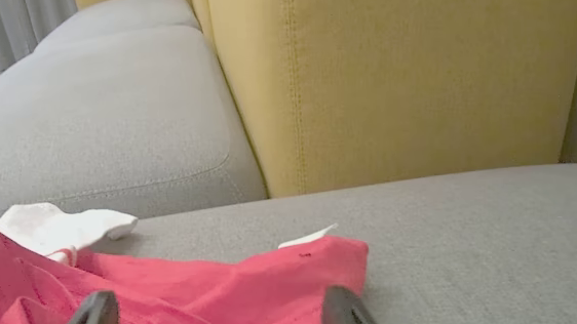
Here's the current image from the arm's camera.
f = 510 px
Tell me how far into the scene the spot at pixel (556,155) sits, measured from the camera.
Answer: approx. 59.1 cm
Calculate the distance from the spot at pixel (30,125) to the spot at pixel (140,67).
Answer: approx. 31.4 cm
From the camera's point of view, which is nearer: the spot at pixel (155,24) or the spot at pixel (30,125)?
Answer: the spot at pixel (30,125)
